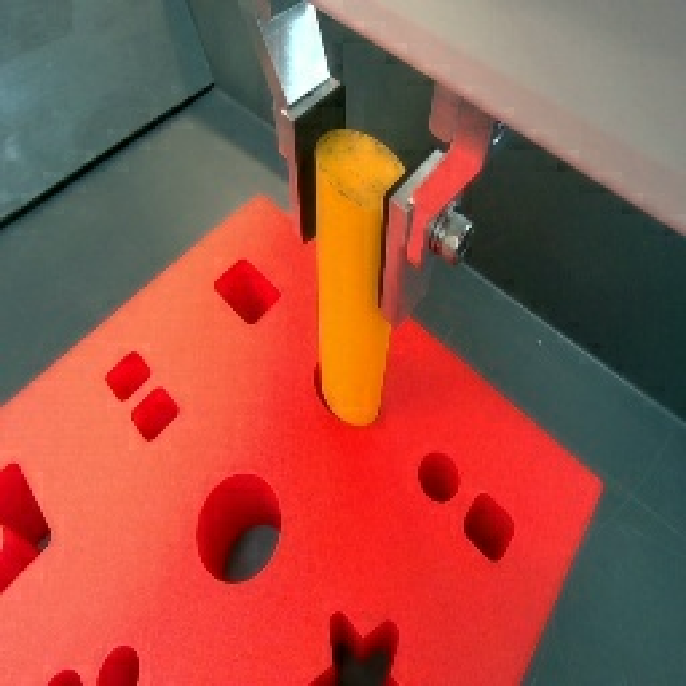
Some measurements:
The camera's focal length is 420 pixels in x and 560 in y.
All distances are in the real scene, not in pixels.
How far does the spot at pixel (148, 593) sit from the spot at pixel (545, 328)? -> Roughly 258 mm.
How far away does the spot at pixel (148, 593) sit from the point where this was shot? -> Roughly 163 mm.
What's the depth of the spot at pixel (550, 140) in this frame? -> Roughly 69 mm.
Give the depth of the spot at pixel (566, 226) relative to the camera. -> Roughly 251 mm.
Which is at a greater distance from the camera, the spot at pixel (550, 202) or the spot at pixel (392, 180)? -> The spot at pixel (550, 202).
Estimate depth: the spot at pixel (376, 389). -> Roughly 180 mm.
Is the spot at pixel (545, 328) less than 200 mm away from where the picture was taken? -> No.
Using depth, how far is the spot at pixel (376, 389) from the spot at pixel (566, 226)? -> Roughly 157 mm.
